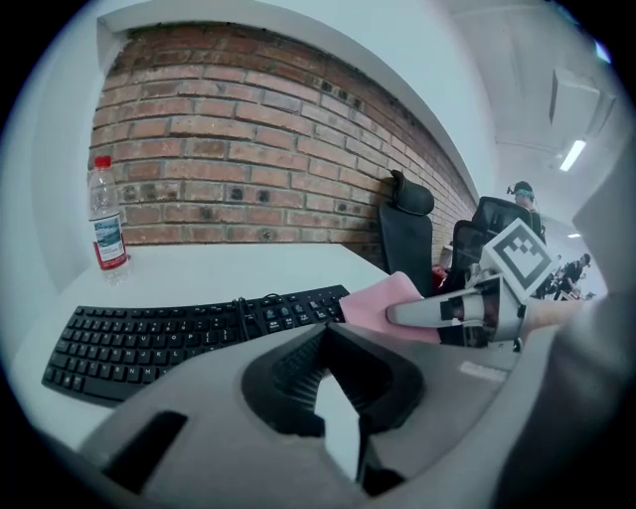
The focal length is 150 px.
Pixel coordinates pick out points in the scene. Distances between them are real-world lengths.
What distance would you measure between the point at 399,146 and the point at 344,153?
348mm

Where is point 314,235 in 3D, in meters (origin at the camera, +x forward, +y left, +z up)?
(0.554, 0.025, 0.067)

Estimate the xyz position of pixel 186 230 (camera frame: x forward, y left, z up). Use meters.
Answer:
(0.342, 0.386, 0.066)

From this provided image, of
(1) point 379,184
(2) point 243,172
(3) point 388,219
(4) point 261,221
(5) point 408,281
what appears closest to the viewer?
(5) point 408,281

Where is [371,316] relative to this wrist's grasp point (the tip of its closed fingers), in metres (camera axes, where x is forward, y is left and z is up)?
(0.073, -0.057, -0.030)

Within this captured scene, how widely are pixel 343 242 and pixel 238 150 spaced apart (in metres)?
0.498

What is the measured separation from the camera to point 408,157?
2.087 feet

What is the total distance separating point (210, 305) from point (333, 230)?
0.492 m

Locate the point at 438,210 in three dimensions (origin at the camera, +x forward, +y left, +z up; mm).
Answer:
(992, -933, 341)

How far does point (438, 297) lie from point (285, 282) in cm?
25.4

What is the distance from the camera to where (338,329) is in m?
0.099

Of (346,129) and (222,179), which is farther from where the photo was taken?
(346,129)

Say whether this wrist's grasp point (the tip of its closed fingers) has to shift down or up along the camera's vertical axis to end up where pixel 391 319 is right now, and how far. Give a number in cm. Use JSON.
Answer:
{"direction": "down", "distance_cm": 2.7}

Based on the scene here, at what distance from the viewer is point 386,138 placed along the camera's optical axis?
0.533 metres

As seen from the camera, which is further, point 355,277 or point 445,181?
point 445,181

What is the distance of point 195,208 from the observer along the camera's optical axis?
1.102ft

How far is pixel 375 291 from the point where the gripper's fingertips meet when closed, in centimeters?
10.3

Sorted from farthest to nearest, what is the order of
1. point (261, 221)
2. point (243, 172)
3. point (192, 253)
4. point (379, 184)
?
1. point (379, 184)
2. point (261, 221)
3. point (243, 172)
4. point (192, 253)

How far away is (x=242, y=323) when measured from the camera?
0.489 ft

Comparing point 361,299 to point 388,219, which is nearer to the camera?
point 361,299

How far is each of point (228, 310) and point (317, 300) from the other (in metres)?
0.124

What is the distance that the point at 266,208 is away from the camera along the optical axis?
1.433 ft

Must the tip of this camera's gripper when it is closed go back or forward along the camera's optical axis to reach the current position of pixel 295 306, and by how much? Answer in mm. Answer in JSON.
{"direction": "forward", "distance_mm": 86}

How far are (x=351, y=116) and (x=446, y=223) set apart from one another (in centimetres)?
132.1

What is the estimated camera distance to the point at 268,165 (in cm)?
39.0

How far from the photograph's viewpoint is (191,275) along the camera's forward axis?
0.793ft

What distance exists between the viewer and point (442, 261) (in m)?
1.400
